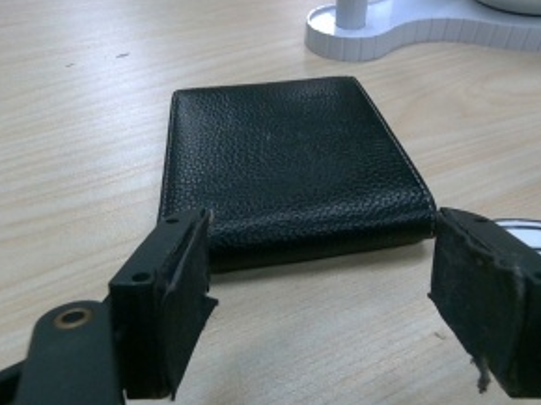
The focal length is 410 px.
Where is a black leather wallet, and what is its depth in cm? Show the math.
Location: (295, 167)
Endpoints: (162, 186), (405, 154)
Apparent span = sqrt((405 - 162)^2 + (186 - 154)^2) = 245 px
Actual span ≈ 9.6 cm
Distance from the camera = focal length * actual span / apparent span = 410 * 9.6 / 245 = 16.1 cm
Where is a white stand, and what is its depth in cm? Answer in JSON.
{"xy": [454, 27], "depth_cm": 26.7}
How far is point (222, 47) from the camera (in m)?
0.27
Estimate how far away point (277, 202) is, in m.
0.15
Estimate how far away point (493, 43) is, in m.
0.27
